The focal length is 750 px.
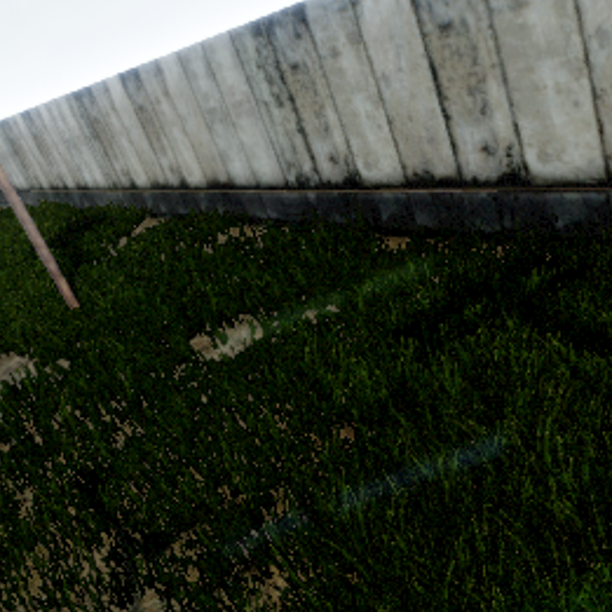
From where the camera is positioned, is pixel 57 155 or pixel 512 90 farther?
pixel 57 155

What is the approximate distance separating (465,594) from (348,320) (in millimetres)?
5177

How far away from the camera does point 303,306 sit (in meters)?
11.0

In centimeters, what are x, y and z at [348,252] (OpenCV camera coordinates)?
(64, -75, 1133)

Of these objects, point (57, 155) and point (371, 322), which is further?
point (57, 155)

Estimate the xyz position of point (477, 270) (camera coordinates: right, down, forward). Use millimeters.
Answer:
(2111, -396, 9225)

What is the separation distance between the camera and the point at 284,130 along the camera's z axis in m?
14.0

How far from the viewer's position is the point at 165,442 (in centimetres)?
805

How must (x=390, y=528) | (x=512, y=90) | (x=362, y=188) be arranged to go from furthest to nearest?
(x=362, y=188), (x=512, y=90), (x=390, y=528)

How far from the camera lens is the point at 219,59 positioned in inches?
581

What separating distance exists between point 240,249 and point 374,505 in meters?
9.72

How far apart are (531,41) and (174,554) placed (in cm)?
675

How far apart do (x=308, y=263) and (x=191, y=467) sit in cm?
424

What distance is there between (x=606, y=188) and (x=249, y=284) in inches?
223

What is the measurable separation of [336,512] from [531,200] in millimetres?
5674

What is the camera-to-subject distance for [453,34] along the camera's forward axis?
9658 millimetres

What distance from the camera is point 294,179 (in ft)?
48.0

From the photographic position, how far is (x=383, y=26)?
10.7 meters

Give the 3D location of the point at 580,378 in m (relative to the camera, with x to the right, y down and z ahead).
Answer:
(2.34, 0.63, 6.25)

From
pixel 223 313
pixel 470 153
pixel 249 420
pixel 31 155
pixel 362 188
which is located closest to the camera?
pixel 249 420

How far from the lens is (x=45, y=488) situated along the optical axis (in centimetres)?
837

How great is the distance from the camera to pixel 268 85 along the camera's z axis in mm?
13771

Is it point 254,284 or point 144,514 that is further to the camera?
point 254,284
